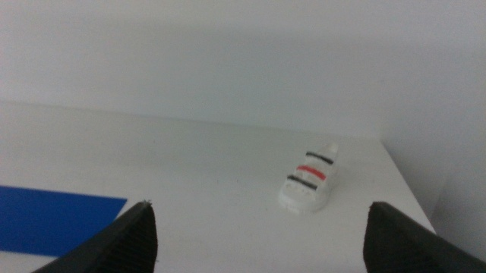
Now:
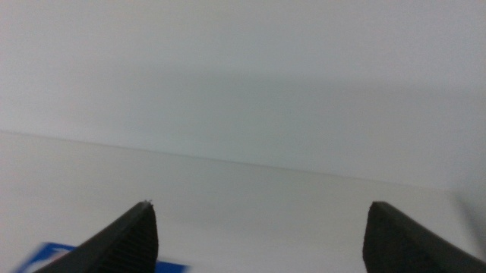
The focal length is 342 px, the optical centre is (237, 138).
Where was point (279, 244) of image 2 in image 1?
[219, 179]
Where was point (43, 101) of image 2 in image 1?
out of view
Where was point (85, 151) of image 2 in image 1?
[13, 111]
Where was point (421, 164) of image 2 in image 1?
[349, 114]
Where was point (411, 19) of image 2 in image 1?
out of view
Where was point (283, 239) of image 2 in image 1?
[224, 175]
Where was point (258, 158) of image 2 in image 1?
[199, 114]
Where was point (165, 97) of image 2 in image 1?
[101, 50]
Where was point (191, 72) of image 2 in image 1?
[129, 23]
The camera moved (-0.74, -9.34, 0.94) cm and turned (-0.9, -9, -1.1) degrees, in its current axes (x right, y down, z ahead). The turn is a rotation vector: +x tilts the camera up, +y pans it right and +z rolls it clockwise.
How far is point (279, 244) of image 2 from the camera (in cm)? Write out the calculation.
In image 1: (219, 179)
Lens distortion: small
Corrected for the turn = (219, 179) rotated by (0.9, 9, 1.1) degrees = (272, 174)
Parallax in y = 174 - 244 = -70 px
Pixels from centre = 174 - 138 = 36 px
Depth = (focal length * move down - pixels from centre * move ahead) / parallax = (342 * (-9.34) - 36 * 0.94) / (-70) = (-3194.28 - 33.84) / (-70) = -3228.12 / (-70) = 46.1 cm
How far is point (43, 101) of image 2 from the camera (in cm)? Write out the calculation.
In image 1: out of view, so can't triangulate
Depth by eye ≈ 69.0 cm
